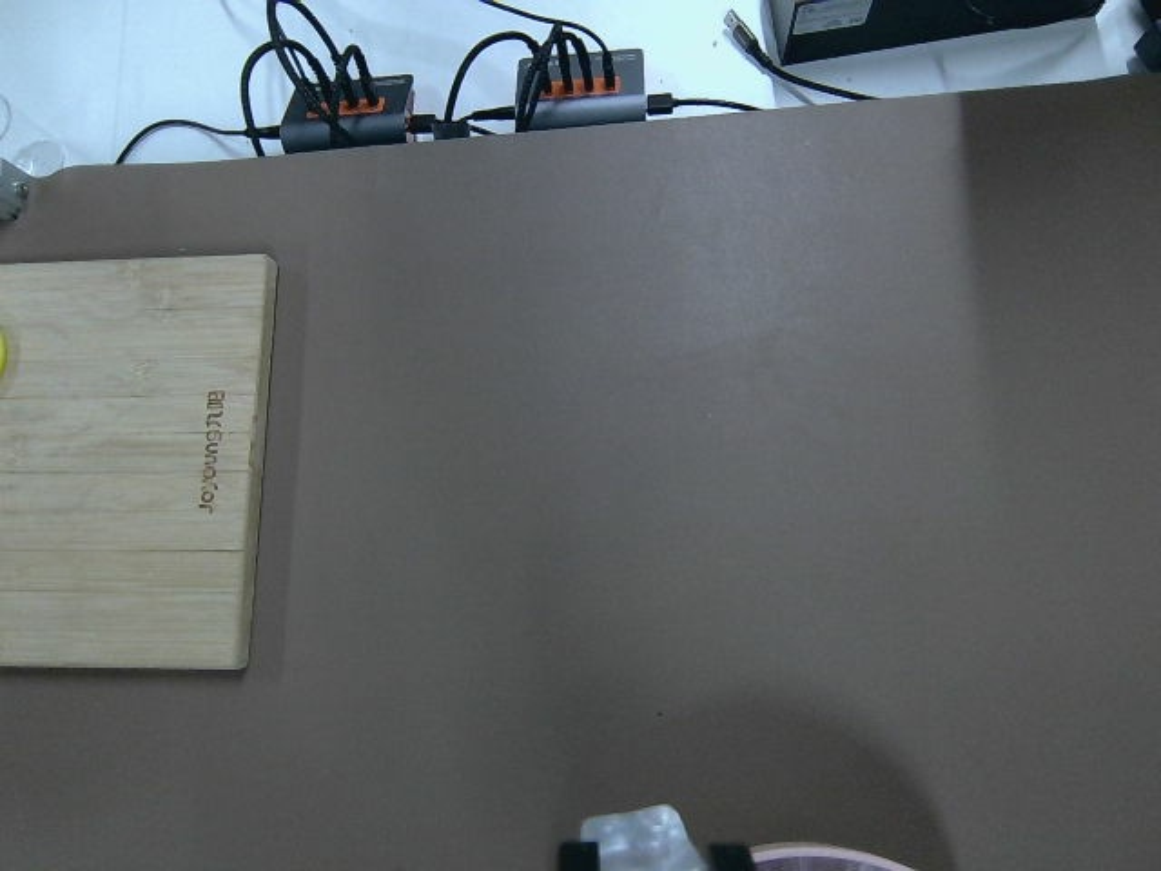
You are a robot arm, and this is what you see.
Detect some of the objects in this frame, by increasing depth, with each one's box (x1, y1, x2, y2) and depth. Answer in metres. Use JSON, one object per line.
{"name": "wooden cutting board", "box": [0, 256, 276, 670], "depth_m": 0.490}
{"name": "black cable", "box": [515, 24, 562, 132], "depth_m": 0.556}
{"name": "black box", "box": [517, 49, 648, 131], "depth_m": 0.584}
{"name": "black box", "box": [279, 74, 414, 152], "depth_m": 0.606}
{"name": "black cable", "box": [267, 0, 354, 145], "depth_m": 0.614}
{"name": "black cable", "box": [726, 9, 874, 102], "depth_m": 0.616}
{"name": "clear plastic object", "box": [0, 94, 65, 178], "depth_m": 0.675}

